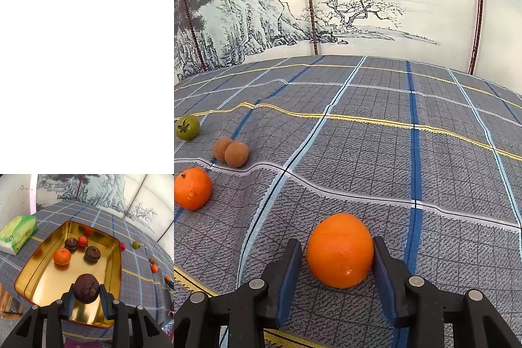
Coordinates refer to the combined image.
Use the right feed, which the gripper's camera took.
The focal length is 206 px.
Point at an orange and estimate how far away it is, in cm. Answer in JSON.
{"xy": [340, 250], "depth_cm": 9.7}
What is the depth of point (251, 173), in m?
0.169
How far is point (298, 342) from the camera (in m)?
0.088
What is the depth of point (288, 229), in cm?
12.7
